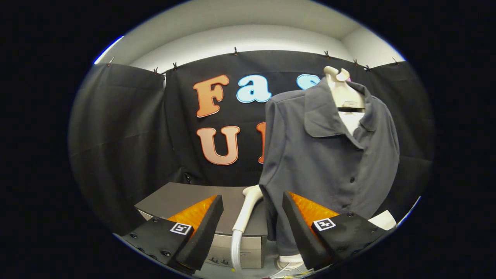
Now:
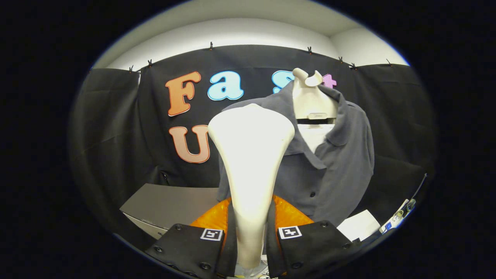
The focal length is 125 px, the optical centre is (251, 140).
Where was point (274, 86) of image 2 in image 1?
[300, 89]
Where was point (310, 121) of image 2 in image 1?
[345, 109]
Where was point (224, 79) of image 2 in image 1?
[251, 82]
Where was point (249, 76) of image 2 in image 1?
[275, 80]
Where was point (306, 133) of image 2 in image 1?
[344, 118]
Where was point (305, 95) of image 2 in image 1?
[337, 88]
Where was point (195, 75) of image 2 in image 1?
[223, 78]
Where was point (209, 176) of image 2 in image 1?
[233, 178]
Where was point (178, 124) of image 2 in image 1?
[207, 125]
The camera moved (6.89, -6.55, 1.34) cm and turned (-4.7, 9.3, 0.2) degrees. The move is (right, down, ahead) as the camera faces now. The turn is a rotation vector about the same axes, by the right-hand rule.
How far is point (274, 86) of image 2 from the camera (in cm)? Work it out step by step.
Same point in image 1: (300, 89)
Lens distortion: too large to triangulate
Depth ≈ 82.6 cm
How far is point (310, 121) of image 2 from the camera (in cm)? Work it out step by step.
Same point in image 1: (345, 109)
Lens distortion: too large to triangulate
Depth ≈ 26.5 cm
